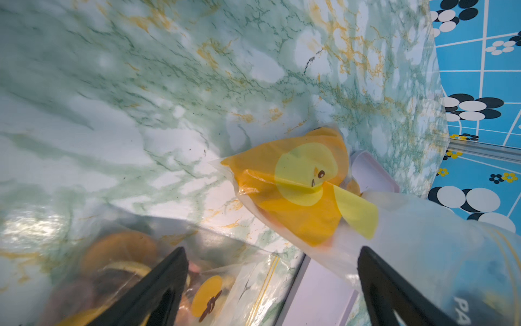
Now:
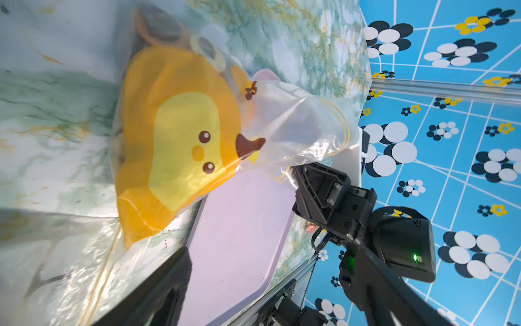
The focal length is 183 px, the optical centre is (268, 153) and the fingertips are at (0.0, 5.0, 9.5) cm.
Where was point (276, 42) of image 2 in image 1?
[375, 128]
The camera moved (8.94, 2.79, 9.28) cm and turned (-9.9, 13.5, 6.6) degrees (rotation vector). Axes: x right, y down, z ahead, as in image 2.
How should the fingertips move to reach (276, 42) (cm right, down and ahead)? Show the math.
Match in image 1: (375, 128)
Lens distortion: small, but non-square pixels can throw off triangulation
Depth by eye: about 25.1 cm
Right of the camera: about 1.1 cm
Down from the camera: about -14.3 cm
Offset = (right, down, depth) - fingertips = (1.1, -14.3, 25.1) - (0.0, 5.0, 9.5) = (1.1, -19.3, 15.6) cm
Would the fingertips close on that exact spot? no
